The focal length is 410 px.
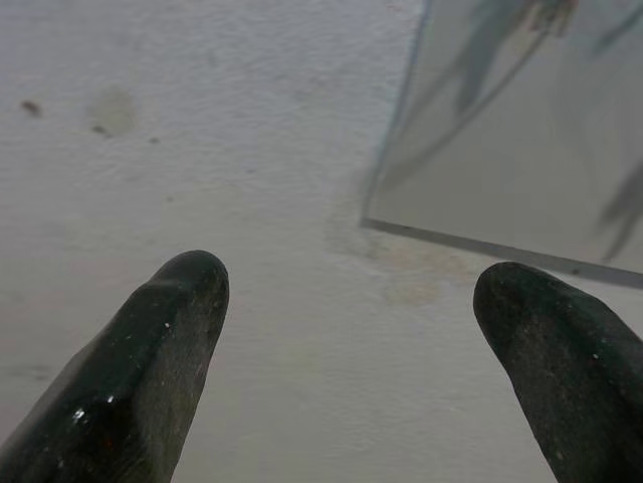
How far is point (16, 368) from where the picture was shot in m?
0.277

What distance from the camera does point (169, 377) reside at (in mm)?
68

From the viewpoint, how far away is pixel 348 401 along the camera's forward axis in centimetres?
30.3

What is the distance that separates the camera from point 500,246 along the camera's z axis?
0.810ft

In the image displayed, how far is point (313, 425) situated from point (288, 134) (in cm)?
22.0

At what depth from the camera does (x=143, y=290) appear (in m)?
0.077

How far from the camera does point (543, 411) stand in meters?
0.076

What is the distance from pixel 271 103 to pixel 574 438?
18.8 cm

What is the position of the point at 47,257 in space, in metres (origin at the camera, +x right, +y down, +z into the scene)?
(-0.166, 0.010, 0.242)

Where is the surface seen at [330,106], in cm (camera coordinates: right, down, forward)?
(0.3, -6.9, 21.1)

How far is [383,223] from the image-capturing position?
23.9 cm

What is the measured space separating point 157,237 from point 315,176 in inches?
3.95

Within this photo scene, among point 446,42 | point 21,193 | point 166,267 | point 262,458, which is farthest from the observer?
point 262,458

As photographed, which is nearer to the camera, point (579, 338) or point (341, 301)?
point (579, 338)

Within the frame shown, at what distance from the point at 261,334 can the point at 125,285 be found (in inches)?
3.60

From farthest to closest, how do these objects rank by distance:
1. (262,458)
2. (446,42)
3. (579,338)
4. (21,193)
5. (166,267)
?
(262,458) → (21,193) → (446,42) → (166,267) → (579,338)

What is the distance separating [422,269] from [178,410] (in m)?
0.201

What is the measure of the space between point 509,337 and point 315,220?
0.527 feet

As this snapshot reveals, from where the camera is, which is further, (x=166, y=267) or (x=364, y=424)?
(x=364, y=424)

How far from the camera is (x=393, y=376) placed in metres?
0.293

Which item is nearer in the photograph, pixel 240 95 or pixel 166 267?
pixel 166 267

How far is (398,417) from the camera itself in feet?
1.024

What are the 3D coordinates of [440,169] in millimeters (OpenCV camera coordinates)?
(64, -39, 224)
